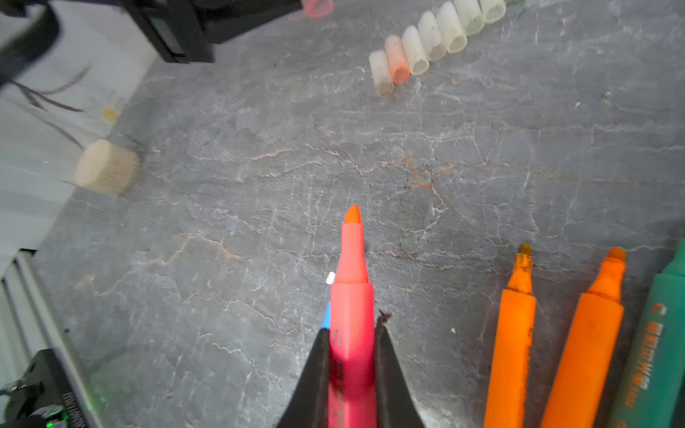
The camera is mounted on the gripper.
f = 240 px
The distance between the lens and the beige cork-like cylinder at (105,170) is 0.300m.
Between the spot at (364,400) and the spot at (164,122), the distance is 0.407m.
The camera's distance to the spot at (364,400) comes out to 0.064m.
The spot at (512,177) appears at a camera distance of 0.154m.
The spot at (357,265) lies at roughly 0.083m from the camera.
